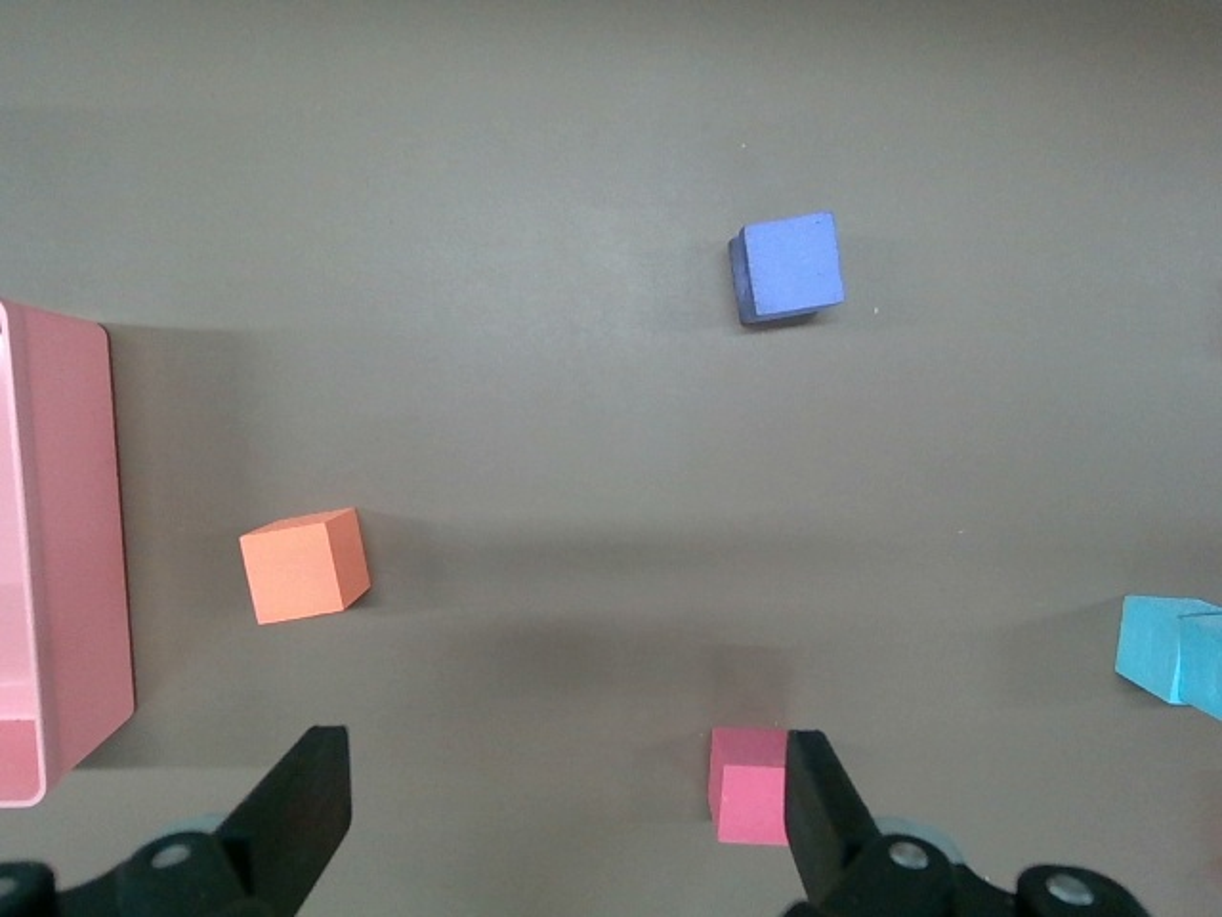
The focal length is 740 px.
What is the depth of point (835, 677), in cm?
57.0
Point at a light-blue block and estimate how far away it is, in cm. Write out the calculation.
Position in the image: (783, 258)
Edges: (779, 221), (795, 315)
Span in pixels = √((795 - 779)² + (315 - 221)²) = 95 px
True span ≈ 6.1 cm
Depth = focal length × true span / span in pixels = 740 × 6.1 / 95 = 47.5 cm
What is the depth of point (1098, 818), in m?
0.586
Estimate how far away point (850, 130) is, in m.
0.522
